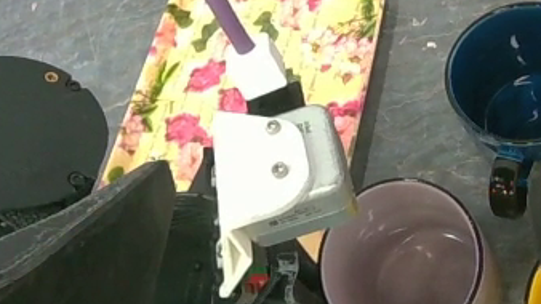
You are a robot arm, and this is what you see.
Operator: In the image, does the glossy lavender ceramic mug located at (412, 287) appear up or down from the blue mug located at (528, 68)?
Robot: Down.
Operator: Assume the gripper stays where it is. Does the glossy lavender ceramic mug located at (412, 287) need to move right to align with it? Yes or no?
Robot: No.
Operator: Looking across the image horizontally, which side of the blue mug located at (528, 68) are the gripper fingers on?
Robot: Left.
